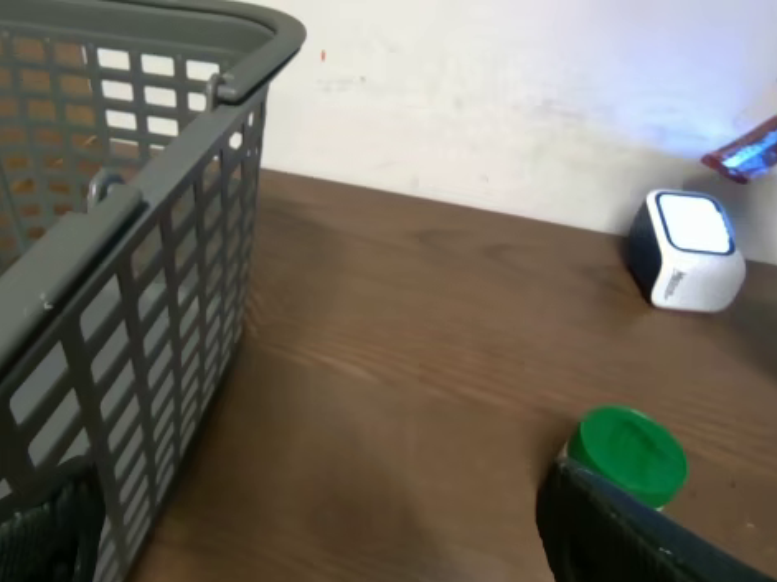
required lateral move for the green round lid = right
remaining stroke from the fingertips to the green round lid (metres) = 0.20
